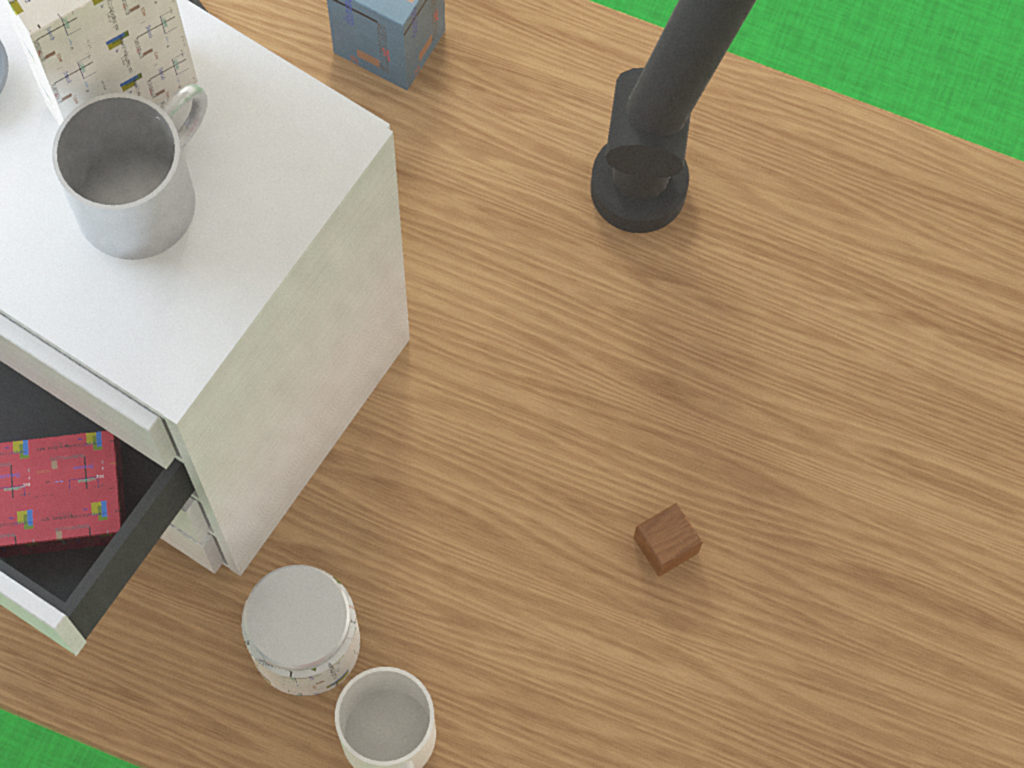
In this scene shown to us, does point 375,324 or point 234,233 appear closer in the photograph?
point 234,233

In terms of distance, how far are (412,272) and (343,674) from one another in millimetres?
355

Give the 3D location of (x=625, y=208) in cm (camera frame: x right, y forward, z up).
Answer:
(9.6, 190.4, 14.8)

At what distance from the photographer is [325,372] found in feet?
5.61

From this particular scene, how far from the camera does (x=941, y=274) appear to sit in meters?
1.93

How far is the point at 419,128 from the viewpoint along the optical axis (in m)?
1.96

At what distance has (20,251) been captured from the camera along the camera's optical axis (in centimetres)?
147.7

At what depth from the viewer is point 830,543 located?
1851mm

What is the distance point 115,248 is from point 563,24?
659 millimetres

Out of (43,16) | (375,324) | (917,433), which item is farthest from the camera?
(917,433)

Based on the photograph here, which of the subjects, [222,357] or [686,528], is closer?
[222,357]

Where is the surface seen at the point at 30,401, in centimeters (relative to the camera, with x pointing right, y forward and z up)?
(-35.3, 165.3, -1.3)

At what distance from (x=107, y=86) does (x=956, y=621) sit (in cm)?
82.5

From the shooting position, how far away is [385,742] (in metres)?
1.79

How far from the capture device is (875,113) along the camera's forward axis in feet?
6.48

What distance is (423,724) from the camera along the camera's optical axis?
1.79m

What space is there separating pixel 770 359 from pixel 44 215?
2.221 ft

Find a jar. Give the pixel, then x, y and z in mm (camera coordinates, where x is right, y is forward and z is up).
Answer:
[301,630], at (-160, 1717, -188)
